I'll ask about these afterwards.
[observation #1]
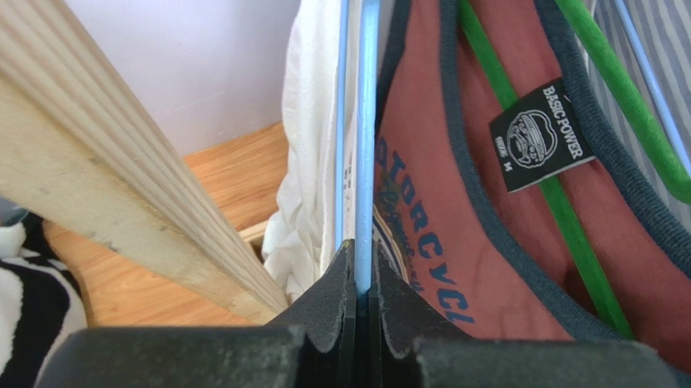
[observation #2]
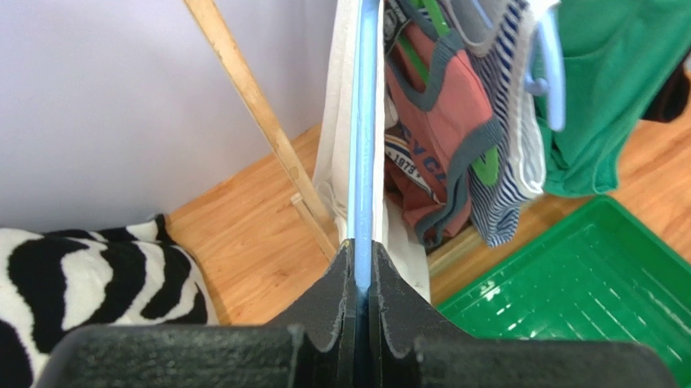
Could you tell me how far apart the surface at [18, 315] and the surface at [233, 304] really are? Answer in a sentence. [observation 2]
The straight-line distance between the surface at [18, 315] and the surface at [233, 304] is 29.2cm.
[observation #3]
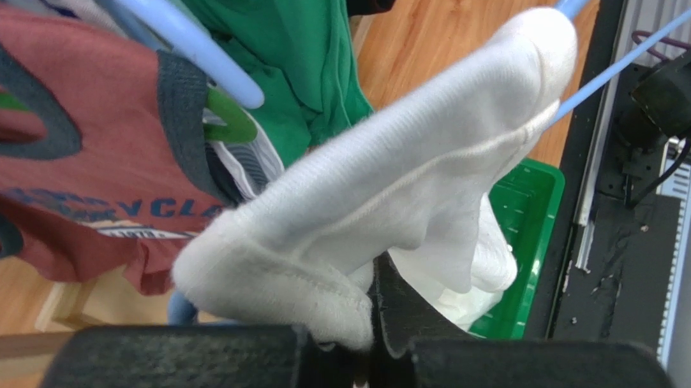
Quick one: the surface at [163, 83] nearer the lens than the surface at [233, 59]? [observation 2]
nope
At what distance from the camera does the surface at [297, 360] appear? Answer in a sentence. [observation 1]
The camera sees the surface at [297, 360] at a depth of 3.3cm.
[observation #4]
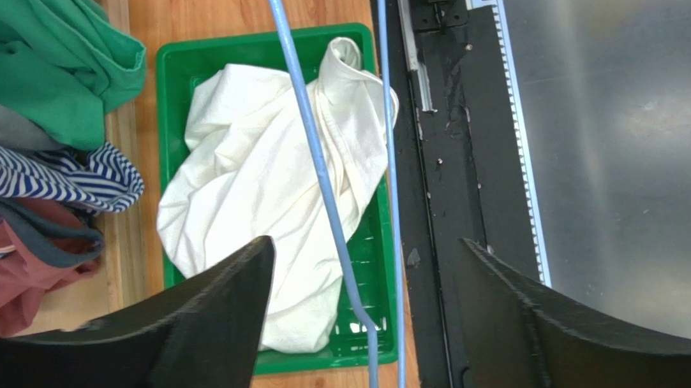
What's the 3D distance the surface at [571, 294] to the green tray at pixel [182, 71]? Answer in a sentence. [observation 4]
The straight-line distance between the surface at [571, 294] and the green tray at pixel [182, 71] is 53.4cm.
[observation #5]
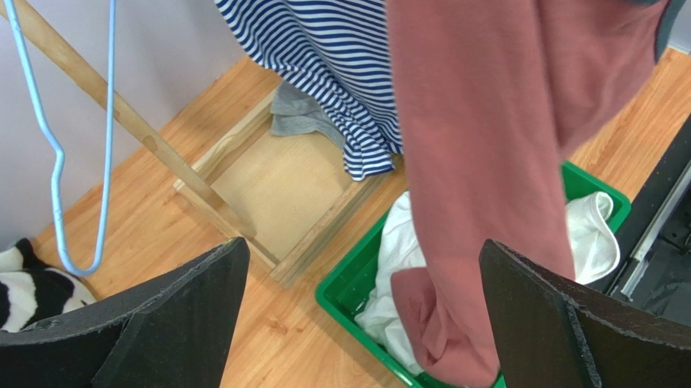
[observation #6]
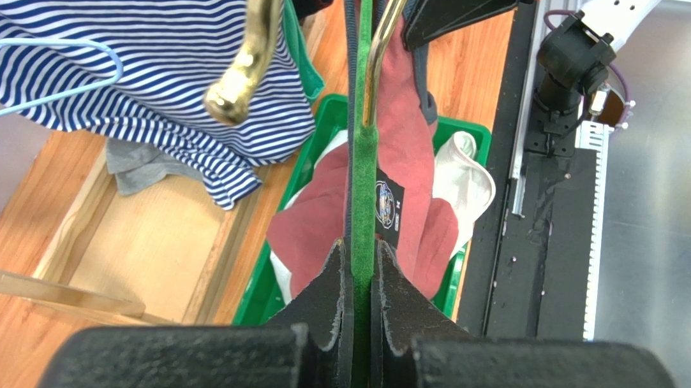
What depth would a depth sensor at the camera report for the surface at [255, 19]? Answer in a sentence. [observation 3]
Seen from the camera, the surface at [255, 19] lies at a depth of 44.1cm.
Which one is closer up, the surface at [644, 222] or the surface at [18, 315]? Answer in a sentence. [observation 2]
Between the surface at [644, 222] and the surface at [18, 315], the one closer to the camera is the surface at [18, 315].
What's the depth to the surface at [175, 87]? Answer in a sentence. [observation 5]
The z-distance from the camera to the surface at [175, 87] is 74.6cm.
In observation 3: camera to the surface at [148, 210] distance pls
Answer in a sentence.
The distance from the camera to the surface at [148, 210] is 34.8cm.
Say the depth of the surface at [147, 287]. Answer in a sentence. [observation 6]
The surface at [147, 287] lies at roughly 58.6cm from the camera.
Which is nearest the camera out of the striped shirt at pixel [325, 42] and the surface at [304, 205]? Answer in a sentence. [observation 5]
In the depth comparison of the striped shirt at pixel [325, 42] and the surface at [304, 205], the closer one is the striped shirt at pixel [325, 42].
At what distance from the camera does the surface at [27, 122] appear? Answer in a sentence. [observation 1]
The depth of the surface at [27, 122] is 6.1cm.
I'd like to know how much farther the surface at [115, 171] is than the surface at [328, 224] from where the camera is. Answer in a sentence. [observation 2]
With the surface at [328, 224] set to zero depth, the surface at [115, 171] sits at 11.8cm.
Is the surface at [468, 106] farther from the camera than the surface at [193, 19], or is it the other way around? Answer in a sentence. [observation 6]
Between the surface at [193, 19] and the surface at [468, 106], the one that lies farther from the camera is the surface at [468, 106].
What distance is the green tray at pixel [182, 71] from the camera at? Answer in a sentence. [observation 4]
The range from the camera to the green tray at pixel [182, 71] is 50.9cm.
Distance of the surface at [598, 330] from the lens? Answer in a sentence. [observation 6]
Measured from the camera, the surface at [598, 330] is 49.9cm away.
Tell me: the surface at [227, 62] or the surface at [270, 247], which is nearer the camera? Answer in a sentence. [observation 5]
Between the surface at [270, 247] and the surface at [227, 62], the nearer to the camera turns out to be the surface at [270, 247].
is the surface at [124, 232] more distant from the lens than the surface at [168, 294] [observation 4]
yep
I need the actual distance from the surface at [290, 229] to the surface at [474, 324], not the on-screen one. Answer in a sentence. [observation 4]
The vector from the surface at [290, 229] to the surface at [474, 324] has a length of 31.0cm.
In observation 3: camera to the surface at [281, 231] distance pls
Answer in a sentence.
The surface at [281, 231] is at a depth of 6.7cm.
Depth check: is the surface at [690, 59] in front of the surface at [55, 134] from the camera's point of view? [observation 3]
nope
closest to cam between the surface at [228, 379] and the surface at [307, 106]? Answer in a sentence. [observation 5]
Of the surface at [228, 379] and the surface at [307, 106], nearest the camera position is the surface at [228, 379].
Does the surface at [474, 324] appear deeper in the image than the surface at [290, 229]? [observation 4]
nope
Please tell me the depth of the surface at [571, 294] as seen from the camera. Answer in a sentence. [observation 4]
The camera depth at the surface at [571, 294] is 47.0cm.
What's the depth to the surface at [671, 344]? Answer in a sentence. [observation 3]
The z-distance from the camera to the surface at [671, 344] is 46.2cm.
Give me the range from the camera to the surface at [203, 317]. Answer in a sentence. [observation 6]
The depth of the surface at [203, 317] is 54.1cm.
